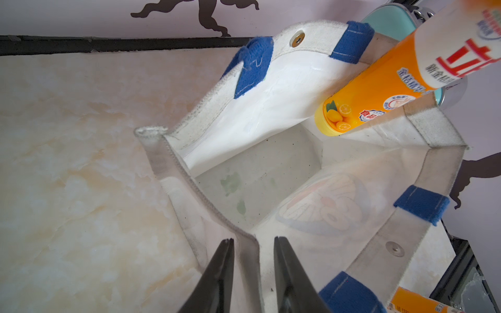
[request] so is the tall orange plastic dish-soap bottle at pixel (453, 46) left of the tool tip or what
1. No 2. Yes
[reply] 1
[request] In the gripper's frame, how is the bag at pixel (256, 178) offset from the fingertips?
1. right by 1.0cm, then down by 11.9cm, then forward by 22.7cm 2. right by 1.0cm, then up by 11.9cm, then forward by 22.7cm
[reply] 1
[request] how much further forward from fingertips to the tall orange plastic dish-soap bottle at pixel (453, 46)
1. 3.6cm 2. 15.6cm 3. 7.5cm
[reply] 3
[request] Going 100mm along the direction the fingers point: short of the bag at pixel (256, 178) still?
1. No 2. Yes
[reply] 2
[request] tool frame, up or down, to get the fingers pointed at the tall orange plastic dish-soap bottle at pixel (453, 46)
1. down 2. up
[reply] 2
